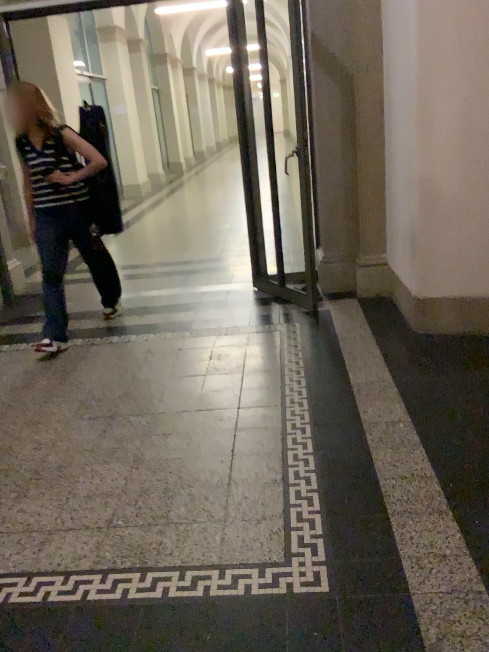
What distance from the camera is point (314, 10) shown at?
390cm

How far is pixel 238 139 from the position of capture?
14.4 ft

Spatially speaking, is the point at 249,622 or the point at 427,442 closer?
the point at 249,622

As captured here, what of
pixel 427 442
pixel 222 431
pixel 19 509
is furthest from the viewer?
pixel 222 431

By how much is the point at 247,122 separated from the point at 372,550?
3.37 m

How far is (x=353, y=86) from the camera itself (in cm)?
388

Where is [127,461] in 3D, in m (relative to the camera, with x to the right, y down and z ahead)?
(-0.47, 0.55, 2.43)

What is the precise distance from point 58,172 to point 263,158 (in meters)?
1.53

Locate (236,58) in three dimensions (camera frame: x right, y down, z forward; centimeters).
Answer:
(-6, -196, 431)

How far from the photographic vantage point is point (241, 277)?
4.78m

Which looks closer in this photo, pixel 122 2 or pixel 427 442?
pixel 427 442

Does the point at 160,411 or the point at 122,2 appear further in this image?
the point at 122,2

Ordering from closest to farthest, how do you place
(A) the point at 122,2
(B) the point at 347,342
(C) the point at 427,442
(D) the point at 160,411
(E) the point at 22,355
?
1. (C) the point at 427,442
2. (D) the point at 160,411
3. (B) the point at 347,342
4. (E) the point at 22,355
5. (A) the point at 122,2

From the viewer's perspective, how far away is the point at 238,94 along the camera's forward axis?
14.3 feet

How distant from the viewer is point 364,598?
5.40ft

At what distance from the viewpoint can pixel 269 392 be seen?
2.89 m

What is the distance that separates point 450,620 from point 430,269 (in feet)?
6.92

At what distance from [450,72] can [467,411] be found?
1.67 metres

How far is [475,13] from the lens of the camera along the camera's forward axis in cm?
281

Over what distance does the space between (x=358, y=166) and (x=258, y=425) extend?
86.0 inches

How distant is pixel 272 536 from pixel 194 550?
250mm

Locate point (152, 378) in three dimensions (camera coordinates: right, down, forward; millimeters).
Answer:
(-489, 278, 3182)

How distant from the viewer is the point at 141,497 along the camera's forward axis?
2.19 meters
